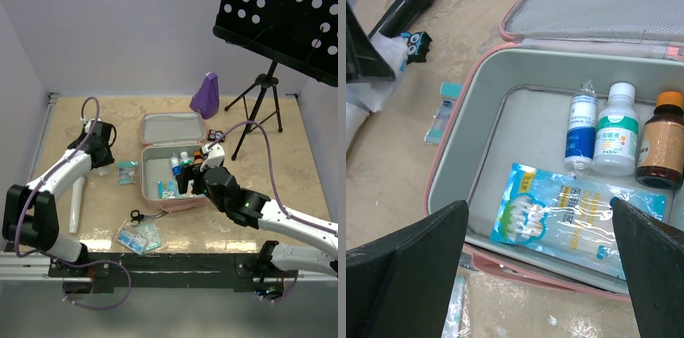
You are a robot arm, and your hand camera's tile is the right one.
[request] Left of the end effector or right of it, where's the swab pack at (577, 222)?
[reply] I'd say right.
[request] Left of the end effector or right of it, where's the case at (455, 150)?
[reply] I'd say left.
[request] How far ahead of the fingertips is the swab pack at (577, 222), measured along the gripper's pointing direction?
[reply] About 6.8 centimeters along the axis.
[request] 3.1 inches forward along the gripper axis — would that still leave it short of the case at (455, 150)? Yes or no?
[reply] yes
